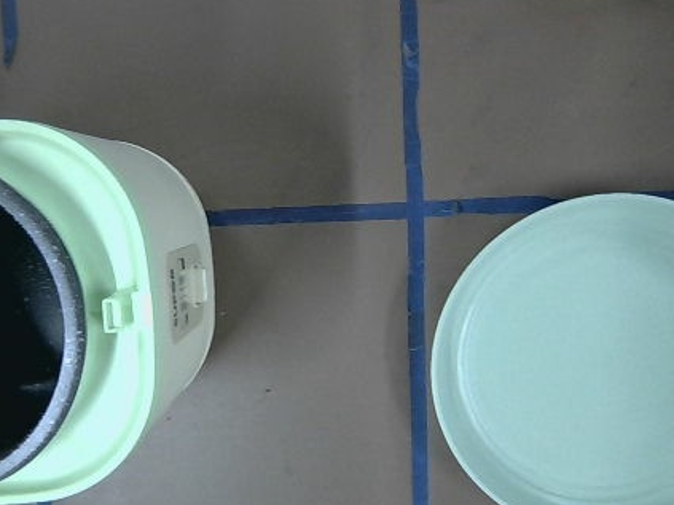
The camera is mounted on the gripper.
<question>What's the z-distance of the small labelled panel @ x=180, y=293 from the camera? Give it in m.</question>
<answer>0.343</answer>
<question>Tell me the distance from the viewpoint to the surface at x=113, y=330. Give it in m.</question>
<answer>0.288</answer>
<question>Which one is more in the foreground, the surface at x=542, y=453 or the surface at x=3, y=453?</question>
<answer>surface at x=3, y=453</answer>
<question>Tell me if the surface at x=362, y=489 is nearer to the camera than 0.6m.</question>
<answer>Yes</answer>
<question>How much distance separates the camera from the surface at x=257, y=485? Give it in m.</question>
<answer>0.468</answer>
<question>From the camera, how far is the surface at x=324, y=50? Give it in m.</question>
<answer>0.437</answer>
<question>Work out how far the surface at x=182, y=107 is from the camera's viewpoint. Give it in m.</question>
<answer>0.446</answer>
